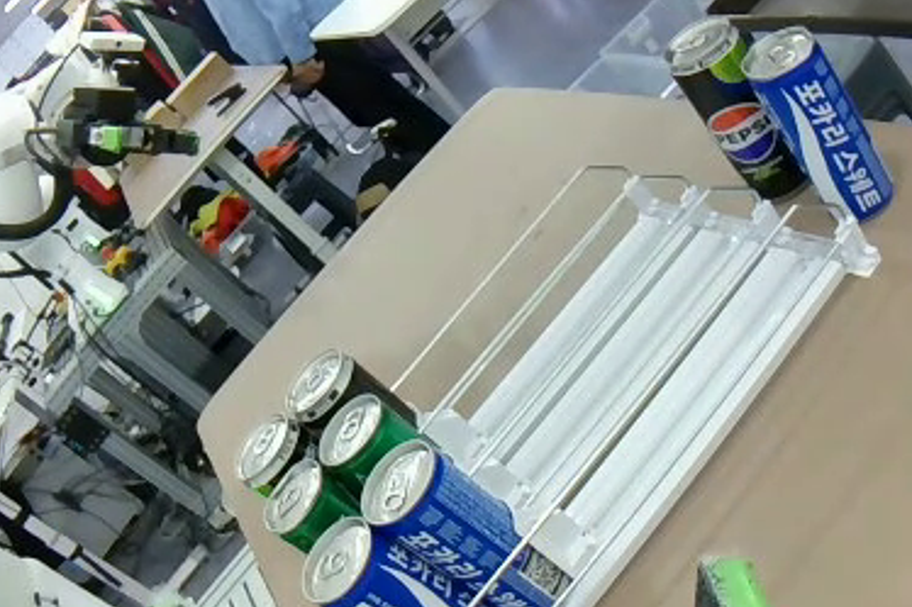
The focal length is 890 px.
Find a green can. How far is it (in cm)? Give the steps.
Pixel: (369, 427)
Endpoints: (329, 473), (393, 409)
Size in pixels = sqrt((393 - 329)^2 + (473 - 409)^2) = 91 px
Actual size ≈ 5.4 cm
Distance from the camera = focal length * actual size / size in pixels = 890 * 5.4 / 91 = 52.8 cm
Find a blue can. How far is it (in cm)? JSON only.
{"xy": [362, 578], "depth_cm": 43.7}
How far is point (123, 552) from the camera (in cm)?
313.1
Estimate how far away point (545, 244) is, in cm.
80.5
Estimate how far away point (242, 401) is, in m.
1.021
